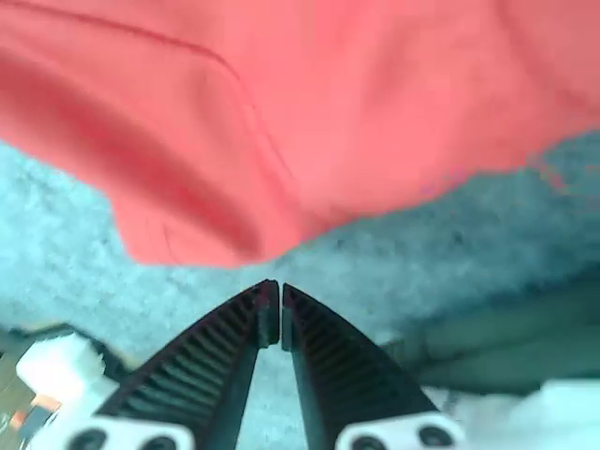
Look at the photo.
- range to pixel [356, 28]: 90 mm
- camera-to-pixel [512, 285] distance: 126 mm
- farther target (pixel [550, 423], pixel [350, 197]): pixel [350, 197]
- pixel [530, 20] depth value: 81 mm
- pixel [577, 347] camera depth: 96 mm
